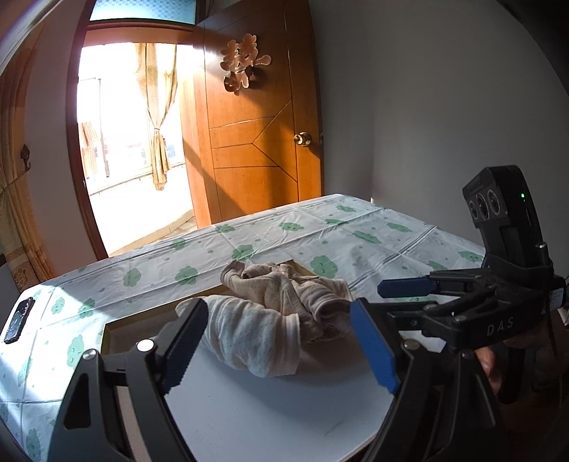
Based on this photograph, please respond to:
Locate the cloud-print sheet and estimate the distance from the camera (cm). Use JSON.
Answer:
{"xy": [355, 231], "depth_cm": 46.8}

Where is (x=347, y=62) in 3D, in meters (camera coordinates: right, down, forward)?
(0.277, -0.733, 0.703)

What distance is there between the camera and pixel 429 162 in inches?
27.48

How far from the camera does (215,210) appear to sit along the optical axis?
131.8cm

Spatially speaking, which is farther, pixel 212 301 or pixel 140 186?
pixel 140 186

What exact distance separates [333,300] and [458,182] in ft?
2.74

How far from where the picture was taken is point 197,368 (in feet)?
0.60

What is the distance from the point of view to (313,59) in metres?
0.69

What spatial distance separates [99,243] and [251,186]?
85.4 centimetres

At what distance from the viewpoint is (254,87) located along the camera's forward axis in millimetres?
850

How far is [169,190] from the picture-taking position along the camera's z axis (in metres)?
2.57

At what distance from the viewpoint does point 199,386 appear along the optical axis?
6.43 inches

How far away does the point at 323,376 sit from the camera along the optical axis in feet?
0.57

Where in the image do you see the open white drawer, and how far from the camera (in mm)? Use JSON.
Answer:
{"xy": [248, 408], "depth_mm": 145}

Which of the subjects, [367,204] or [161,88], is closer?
[367,204]

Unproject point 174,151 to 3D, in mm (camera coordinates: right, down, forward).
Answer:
(-1456, -1090, 2506)

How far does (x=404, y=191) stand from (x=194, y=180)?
1255 mm

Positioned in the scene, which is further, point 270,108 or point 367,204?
point 270,108

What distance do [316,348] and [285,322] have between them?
0.07 meters
